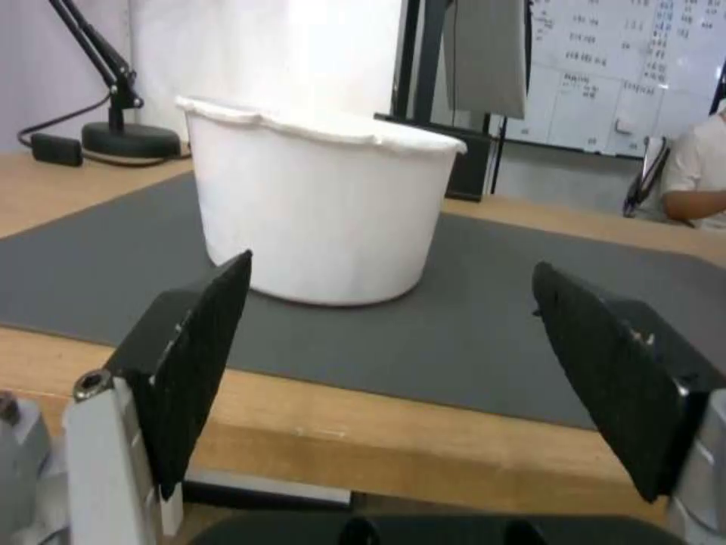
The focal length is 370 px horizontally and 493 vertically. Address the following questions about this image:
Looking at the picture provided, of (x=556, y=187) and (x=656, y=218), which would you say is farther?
(x=556, y=187)

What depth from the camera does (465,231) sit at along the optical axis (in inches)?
20.08

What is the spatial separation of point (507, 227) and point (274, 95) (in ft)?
1.656

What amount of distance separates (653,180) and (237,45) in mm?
2202

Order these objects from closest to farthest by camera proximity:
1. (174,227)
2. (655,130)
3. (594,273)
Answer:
(174,227) → (594,273) → (655,130)

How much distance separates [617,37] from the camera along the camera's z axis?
8.637ft

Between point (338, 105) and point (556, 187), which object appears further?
point (556, 187)

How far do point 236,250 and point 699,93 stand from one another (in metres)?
3.722

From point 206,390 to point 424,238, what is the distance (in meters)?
0.226

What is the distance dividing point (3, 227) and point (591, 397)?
1.373 ft

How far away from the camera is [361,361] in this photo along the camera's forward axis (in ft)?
0.766

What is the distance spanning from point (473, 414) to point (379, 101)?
65.1 cm

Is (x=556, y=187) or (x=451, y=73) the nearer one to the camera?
(x=451, y=73)

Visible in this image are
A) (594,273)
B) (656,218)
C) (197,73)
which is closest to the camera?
(594,273)

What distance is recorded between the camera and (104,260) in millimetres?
283

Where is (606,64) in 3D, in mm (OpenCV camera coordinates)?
(1799, -1146, 2687)

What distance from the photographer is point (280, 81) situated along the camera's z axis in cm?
75.7

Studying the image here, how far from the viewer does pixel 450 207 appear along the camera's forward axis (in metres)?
0.618

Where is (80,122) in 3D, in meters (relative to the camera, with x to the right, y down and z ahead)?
(-0.581, -0.231, 0.746)

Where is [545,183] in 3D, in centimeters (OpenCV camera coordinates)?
(152.7, -55.5, 306.0)

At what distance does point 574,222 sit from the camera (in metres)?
0.667

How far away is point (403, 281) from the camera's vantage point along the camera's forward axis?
30.2 cm

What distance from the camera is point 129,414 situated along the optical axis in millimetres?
74
